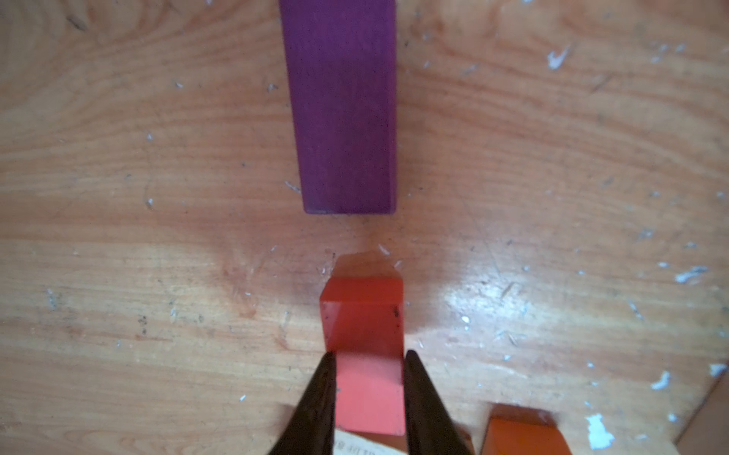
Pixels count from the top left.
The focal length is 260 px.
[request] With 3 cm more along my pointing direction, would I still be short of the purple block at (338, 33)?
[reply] No.
